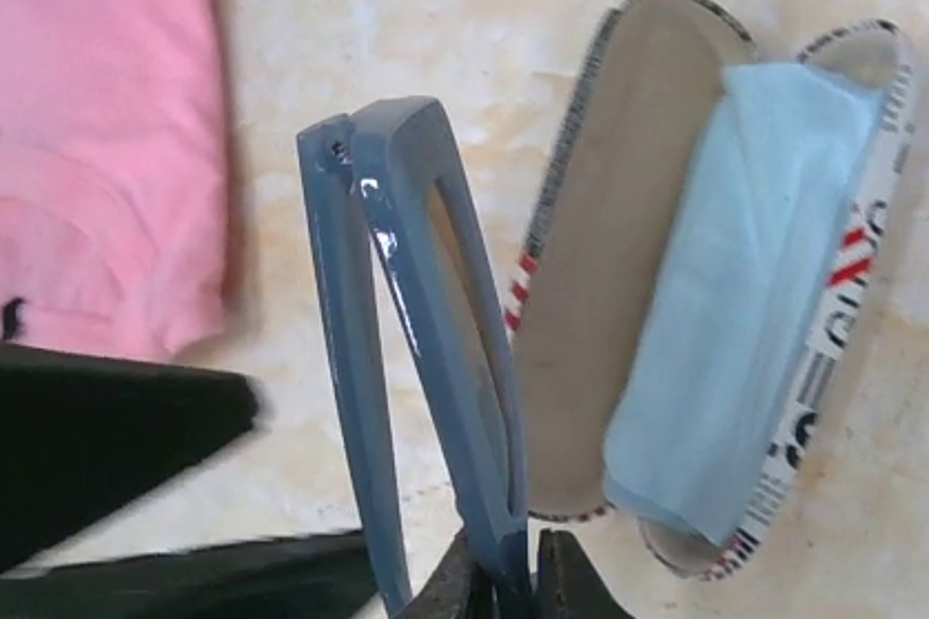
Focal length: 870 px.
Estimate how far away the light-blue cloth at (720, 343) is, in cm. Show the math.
Physical size ≈ 13.5 cm
Edges: (665, 523), (807, 68)
Size in pixels = sqrt((807 - 665)^2 + (523 - 68)^2) = 477 px
Distance from the camera = focal length * physical size / size in pixels = 870 * 13.5 / 477 = 24.6 cm
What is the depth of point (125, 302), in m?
0.342
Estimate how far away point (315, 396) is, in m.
0.334
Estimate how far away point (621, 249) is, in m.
0.268
